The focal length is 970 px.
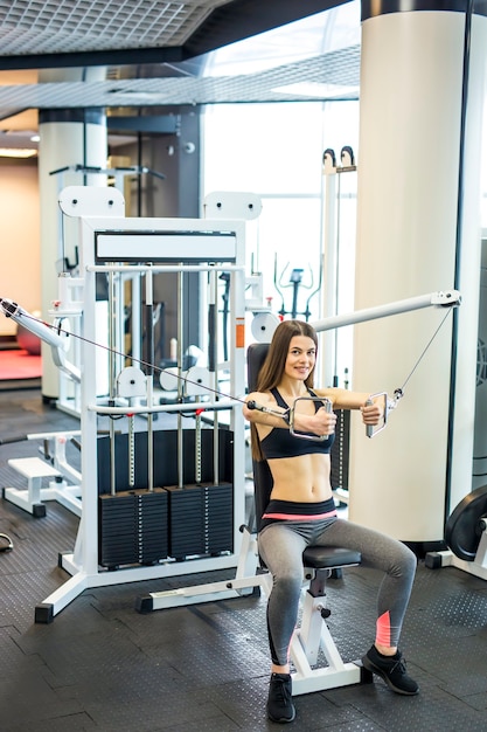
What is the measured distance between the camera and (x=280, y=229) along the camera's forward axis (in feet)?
26.7

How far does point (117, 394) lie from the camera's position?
12.9 feet

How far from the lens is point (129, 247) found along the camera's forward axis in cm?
380

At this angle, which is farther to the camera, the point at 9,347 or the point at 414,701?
the point at 9,347

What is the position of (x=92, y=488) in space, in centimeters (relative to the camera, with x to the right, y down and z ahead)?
(-60, 49, 387)

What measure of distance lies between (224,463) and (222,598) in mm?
590

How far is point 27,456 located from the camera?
21.1ft

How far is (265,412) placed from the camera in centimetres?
291

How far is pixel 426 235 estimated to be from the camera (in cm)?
416

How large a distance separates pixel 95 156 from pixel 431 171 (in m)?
4.31

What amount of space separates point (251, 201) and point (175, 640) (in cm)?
181

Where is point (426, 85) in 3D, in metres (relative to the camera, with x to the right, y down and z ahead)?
(0.78, -1.19, 4.11)

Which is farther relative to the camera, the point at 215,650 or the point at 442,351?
the point at 442,351

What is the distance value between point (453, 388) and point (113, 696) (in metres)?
2.06

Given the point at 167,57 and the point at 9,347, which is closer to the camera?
the point at 167,57

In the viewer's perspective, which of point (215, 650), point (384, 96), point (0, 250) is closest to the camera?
point (215, 650)

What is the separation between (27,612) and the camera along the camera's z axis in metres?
3.68

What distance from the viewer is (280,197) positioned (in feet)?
26.1

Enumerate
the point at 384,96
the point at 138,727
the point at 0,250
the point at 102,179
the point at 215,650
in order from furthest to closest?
the point at 0,250 > the point at 102,179 > the point at 384,96 > the point at 215,650 > the point at 138,727

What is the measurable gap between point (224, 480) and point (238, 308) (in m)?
0.74

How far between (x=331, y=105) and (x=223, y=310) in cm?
182

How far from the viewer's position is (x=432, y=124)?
413 centimetres

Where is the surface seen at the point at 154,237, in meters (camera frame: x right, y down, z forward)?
(-0.35, -0.51, 3.83)
